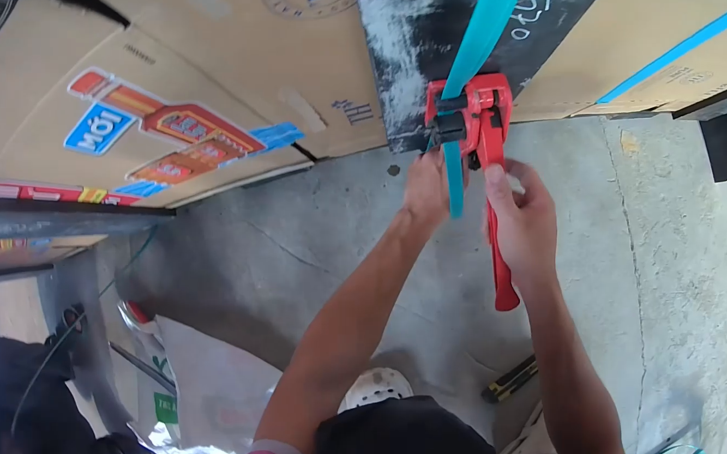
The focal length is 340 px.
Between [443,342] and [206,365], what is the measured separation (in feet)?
1.380

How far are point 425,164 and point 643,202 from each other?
488mm

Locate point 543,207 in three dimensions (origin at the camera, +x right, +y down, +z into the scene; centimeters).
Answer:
(17.3, -2.1, 29.0)

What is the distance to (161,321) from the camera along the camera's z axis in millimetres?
560

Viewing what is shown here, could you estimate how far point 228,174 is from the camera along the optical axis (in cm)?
50.6

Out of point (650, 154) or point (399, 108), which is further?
point (650, 154)

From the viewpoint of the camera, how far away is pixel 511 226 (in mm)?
294

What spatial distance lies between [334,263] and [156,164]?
0.331m

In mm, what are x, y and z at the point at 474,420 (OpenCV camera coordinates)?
(197, 355, 514)

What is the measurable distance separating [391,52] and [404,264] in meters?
0.249

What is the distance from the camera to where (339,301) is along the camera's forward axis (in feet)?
1.167

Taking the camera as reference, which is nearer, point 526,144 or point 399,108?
point 399,108

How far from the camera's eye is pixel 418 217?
0.410 metres

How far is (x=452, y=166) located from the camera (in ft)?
1.106

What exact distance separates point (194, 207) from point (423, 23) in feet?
1.909

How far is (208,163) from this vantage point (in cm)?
39.5

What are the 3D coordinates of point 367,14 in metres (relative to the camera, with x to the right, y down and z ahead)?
(0.000, -0.120, 0.162)

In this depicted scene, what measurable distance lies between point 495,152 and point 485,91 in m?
0.060

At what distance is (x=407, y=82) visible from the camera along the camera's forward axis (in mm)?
261

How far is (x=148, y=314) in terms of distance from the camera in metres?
0.603
